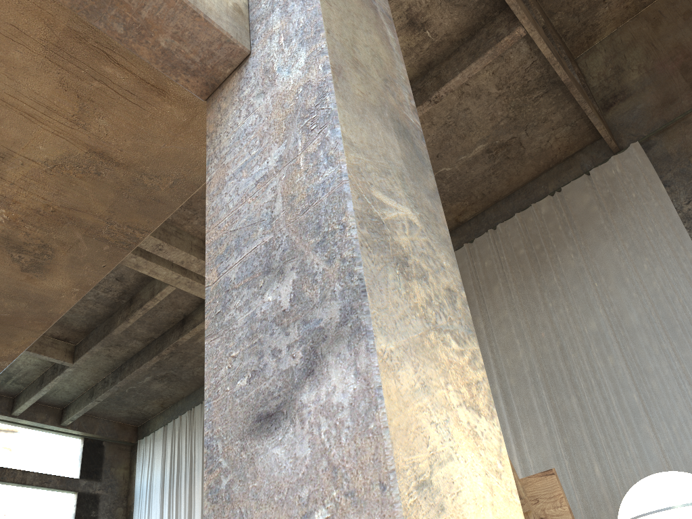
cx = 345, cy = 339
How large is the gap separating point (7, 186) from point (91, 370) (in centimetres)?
1390

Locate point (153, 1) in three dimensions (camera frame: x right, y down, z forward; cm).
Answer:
(-75, -132, 232)

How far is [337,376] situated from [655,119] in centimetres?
1136

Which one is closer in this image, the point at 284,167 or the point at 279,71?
the point at 284,167

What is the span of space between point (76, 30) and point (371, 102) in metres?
1.68

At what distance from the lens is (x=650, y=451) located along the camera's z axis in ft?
29.0

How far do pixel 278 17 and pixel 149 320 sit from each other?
13.2 metres

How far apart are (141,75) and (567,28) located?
1114 centimetres

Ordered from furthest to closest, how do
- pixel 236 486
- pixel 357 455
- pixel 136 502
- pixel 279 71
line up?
pixel 136 502
pixel 279 71
pixel 236 486
pixel 357 455

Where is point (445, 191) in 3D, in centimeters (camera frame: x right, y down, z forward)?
(201, -300, 1204)

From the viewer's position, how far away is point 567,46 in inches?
473

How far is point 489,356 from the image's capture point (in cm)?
1124

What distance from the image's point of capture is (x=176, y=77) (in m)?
2.61

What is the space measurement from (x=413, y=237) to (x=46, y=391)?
16.5 m

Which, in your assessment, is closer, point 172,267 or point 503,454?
point 503,454

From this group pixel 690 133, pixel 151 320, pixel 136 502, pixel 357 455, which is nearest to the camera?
pixel 357 455

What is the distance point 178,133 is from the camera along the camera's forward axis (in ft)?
11.5

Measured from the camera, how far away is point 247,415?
1774 mm

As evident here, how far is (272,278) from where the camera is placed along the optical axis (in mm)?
1912

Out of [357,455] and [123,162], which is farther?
[123,162]

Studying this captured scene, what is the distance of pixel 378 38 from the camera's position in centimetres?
266

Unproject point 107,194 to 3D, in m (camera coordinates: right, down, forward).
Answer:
(-1.54, -0.94, 3.84)

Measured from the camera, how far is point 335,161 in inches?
73.8
